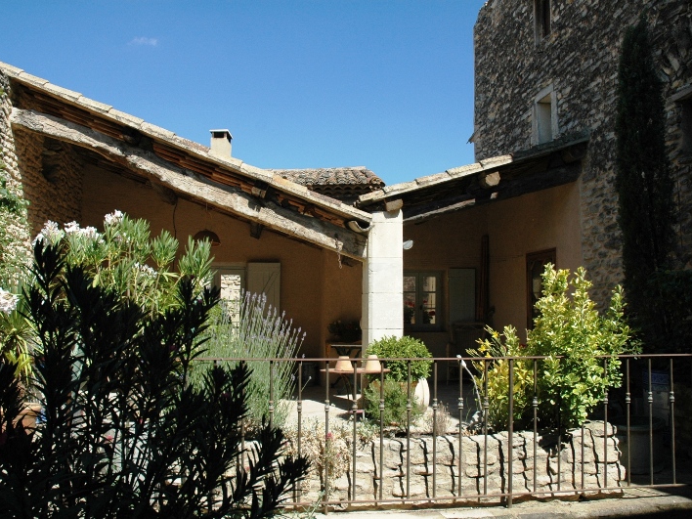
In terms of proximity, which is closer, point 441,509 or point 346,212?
point 441,509

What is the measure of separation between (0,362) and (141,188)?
8.46m

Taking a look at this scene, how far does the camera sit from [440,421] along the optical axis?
16.5 feet

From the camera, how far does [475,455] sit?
4419 mm

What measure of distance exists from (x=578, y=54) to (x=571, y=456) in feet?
19.6

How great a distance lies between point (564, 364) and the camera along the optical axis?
177 inches

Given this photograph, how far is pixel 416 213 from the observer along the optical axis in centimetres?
714

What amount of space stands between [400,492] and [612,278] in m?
4.48

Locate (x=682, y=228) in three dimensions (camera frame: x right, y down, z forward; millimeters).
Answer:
(3741, -348, 6485)

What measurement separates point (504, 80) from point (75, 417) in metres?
10.8

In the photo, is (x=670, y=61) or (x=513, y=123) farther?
(x=513, y=123)

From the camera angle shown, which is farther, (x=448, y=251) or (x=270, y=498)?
(x=448, y=251)

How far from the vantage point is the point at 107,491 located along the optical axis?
52.7 inches

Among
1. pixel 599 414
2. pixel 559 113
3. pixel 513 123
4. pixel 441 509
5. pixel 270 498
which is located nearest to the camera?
pixel 270 498

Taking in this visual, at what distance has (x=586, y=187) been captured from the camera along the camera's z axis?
7844 mm

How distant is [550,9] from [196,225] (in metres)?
6.49

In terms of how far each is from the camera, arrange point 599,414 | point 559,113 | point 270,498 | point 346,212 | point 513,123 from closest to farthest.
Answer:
point 270,498 < point 599,414 < point 346,212 < point 559,113 < point 513,123

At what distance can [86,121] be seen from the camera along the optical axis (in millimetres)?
6810

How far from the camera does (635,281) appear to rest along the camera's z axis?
21.6 feet

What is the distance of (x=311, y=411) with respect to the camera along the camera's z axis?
6423mm

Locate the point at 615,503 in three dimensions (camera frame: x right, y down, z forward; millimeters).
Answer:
(1969, 1787, 4263)

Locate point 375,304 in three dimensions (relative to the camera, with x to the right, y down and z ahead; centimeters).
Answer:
(34, 51, 661)

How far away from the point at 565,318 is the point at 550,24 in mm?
6245
